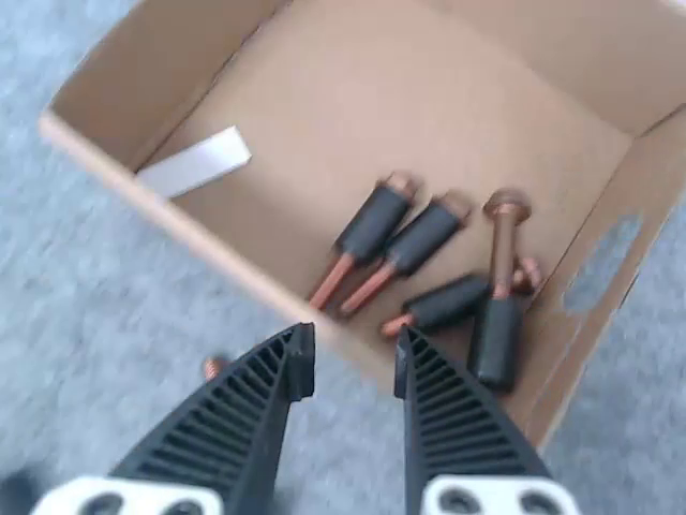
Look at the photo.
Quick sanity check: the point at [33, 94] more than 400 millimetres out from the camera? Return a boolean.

False

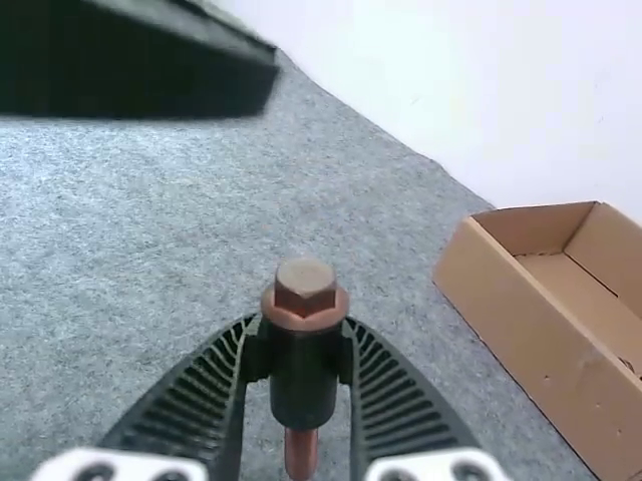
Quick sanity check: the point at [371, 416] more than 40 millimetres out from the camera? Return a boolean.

True

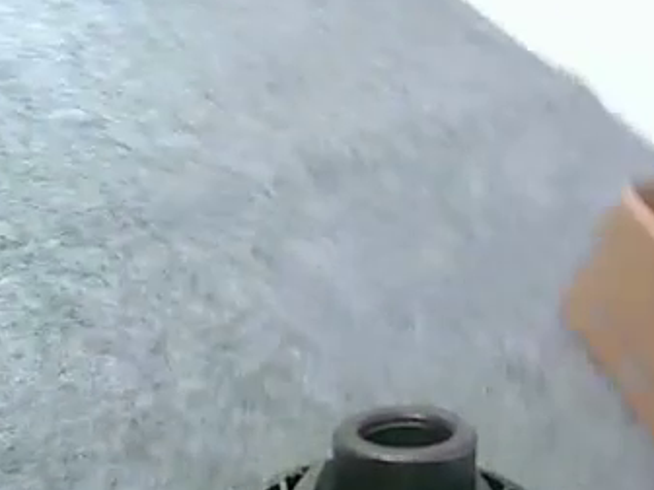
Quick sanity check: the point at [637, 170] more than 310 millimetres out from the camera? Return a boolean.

True

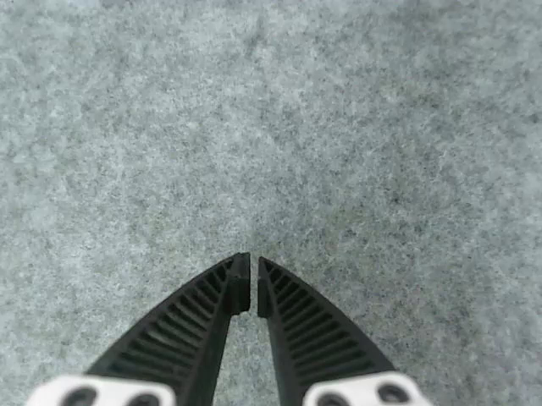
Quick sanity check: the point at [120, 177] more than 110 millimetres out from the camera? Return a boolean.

True

